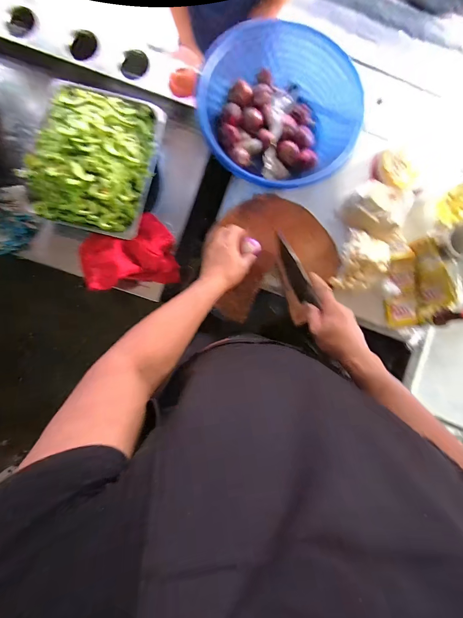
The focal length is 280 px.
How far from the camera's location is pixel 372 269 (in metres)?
0.634

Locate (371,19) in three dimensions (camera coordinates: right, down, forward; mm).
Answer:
(968, -1995, 1917)

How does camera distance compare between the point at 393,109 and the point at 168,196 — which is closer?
the point at 168,196

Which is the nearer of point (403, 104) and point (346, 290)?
point (346, 290)

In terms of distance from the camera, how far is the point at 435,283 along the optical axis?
0.664 m

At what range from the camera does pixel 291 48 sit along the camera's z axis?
0.630m

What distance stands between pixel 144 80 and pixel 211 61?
0.212 meters

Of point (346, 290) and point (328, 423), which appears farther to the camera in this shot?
point (346, 290)

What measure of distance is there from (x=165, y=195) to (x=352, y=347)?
56.5 cm

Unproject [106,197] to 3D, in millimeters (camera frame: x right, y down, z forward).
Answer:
(-270, -239, 598)

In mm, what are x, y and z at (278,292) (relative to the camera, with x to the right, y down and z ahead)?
(116, -40, 678)

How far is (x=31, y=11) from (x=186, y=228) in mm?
619

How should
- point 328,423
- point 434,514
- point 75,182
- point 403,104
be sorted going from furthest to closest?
point 403,104 > point 75,182 > point 328,423 > point 434,514

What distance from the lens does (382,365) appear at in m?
0.465

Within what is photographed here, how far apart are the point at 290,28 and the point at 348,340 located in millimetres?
681

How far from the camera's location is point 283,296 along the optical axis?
681 millimetres

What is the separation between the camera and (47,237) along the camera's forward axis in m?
0.703

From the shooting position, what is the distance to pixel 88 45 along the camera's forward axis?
0.652 meters

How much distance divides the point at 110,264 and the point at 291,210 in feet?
1.463

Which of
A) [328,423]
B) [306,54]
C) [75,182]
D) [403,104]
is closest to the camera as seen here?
[328,423]

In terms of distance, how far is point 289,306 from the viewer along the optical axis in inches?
26.40

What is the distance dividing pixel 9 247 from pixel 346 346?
2.582 ft

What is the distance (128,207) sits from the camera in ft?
2.021
